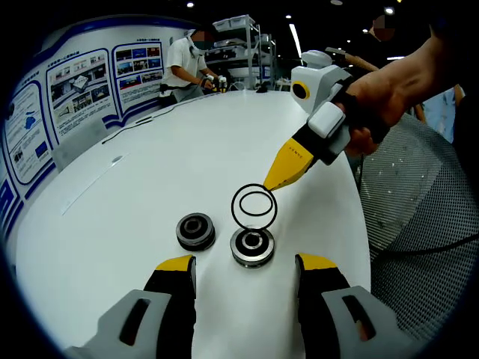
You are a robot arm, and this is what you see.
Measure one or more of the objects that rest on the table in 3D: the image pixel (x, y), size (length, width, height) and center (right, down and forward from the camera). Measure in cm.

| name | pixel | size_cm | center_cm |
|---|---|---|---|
| metal bearing | [195, 232] | [4.1, 4.0, 2.1] | [-4.7, 6.0, 16.2] |

